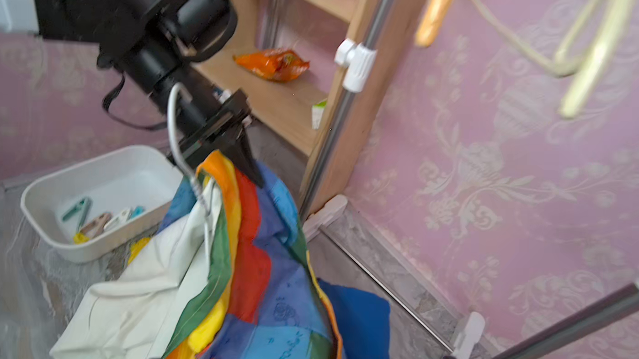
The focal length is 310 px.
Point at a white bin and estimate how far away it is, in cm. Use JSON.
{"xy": [129, 177], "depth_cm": 66.6}
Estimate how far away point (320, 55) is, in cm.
76.3
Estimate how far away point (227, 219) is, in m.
0.264
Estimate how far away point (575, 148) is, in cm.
46.9
